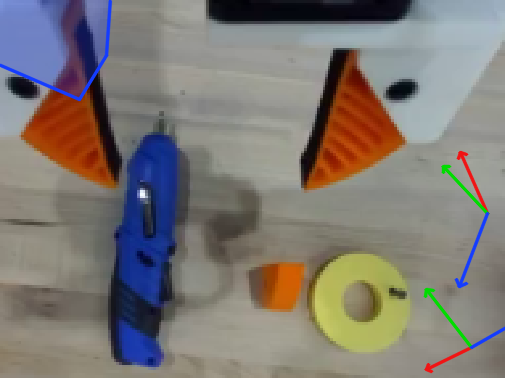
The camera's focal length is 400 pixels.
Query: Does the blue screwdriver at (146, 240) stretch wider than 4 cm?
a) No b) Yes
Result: b)
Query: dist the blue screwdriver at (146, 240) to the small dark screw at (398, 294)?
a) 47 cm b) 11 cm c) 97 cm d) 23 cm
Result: d)
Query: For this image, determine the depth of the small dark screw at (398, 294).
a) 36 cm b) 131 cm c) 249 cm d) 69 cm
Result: a)
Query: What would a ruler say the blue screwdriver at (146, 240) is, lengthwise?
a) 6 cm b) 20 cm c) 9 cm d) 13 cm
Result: b)
